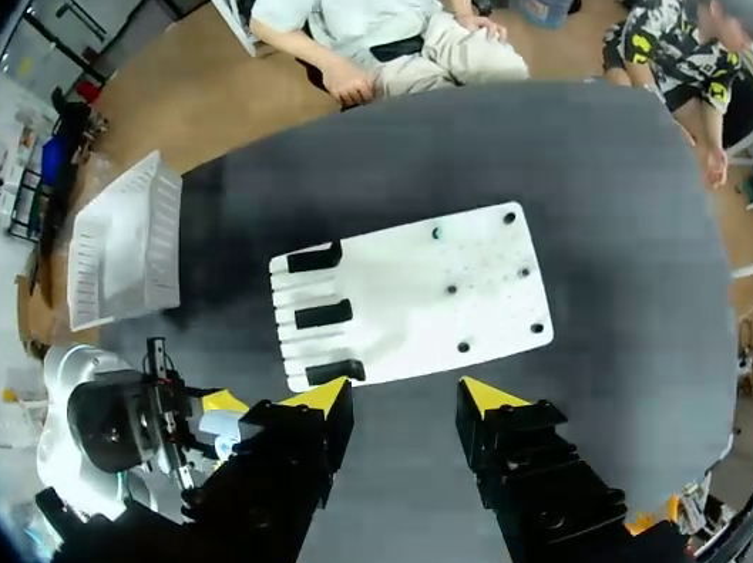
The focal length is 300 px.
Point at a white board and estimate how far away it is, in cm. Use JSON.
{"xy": [446, 292], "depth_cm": 31.2}
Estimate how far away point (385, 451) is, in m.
0.295
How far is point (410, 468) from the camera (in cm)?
29.0
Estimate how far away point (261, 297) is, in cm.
33.3
